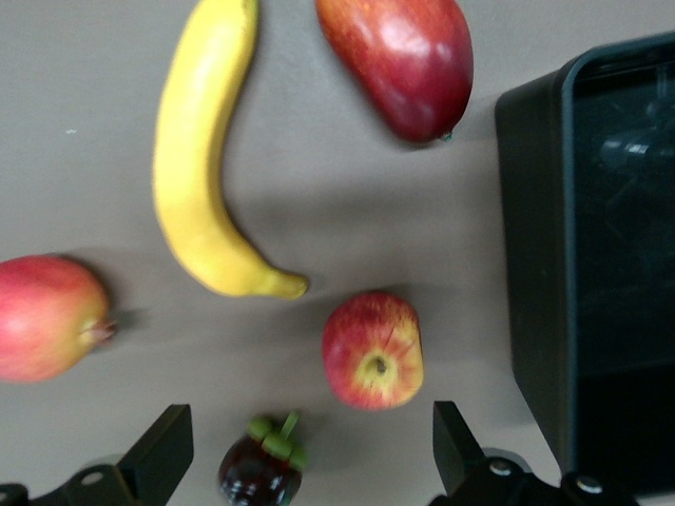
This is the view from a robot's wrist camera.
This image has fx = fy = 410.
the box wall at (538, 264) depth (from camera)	23 centimetres.
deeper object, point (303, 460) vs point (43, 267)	Point (303, 460).
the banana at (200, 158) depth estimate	23 centimetres.
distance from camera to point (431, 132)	22 centimetres.
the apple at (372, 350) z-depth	24 centimetres.
